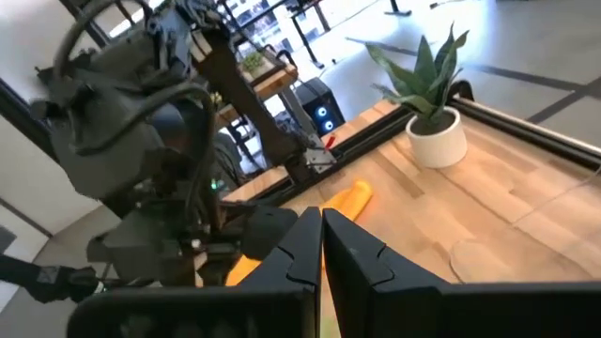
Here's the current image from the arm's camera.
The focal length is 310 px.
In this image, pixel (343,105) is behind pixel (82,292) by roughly 235.8 centimetres.
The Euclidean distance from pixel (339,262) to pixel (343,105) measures 310.6 centimetres.
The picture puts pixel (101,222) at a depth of 359.5 centimetres.
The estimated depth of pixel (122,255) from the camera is 23.0 centimetres.
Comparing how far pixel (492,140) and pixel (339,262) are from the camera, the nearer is pixel (339,262).
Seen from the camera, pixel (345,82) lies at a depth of 353.4 centimetres.
